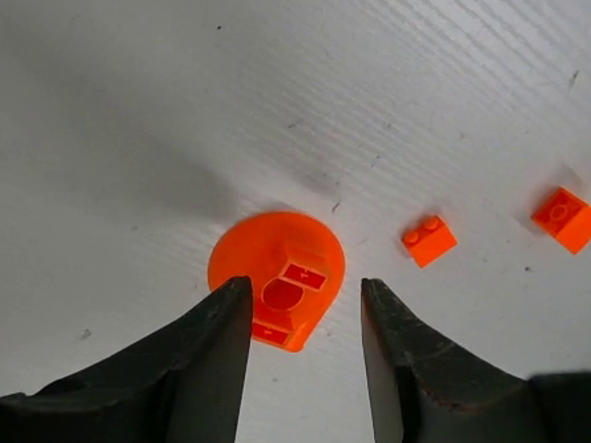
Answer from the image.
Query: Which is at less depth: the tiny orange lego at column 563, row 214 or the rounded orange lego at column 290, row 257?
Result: rounded orange lego
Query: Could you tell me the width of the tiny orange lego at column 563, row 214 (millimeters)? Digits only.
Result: 20
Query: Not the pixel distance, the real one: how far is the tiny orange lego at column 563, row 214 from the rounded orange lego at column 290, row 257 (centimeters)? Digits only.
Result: 9.8
